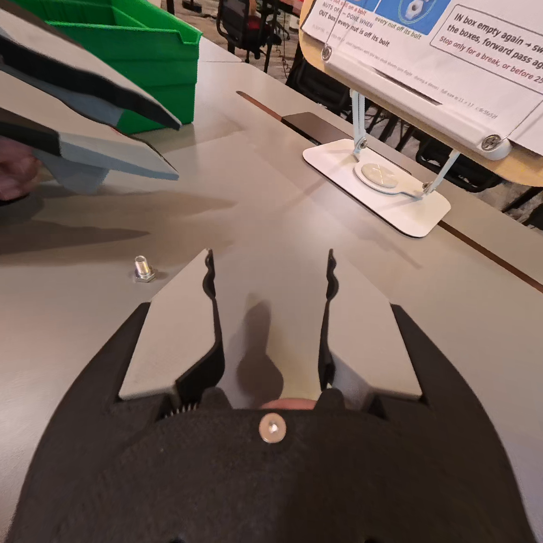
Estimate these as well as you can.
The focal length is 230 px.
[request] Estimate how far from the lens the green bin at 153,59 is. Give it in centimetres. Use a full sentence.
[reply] The green bin at 153,59 has a depth from the camera of 26 centimeters.
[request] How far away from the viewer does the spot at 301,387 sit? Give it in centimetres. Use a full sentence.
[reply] The spot at 301,387 sits 16 centimeters from the camera.
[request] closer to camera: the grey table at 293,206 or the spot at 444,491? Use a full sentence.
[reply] Comparing the grey table at 293,206 with the spot at 444,491, the nearer to the camera is the spot at 444,491.
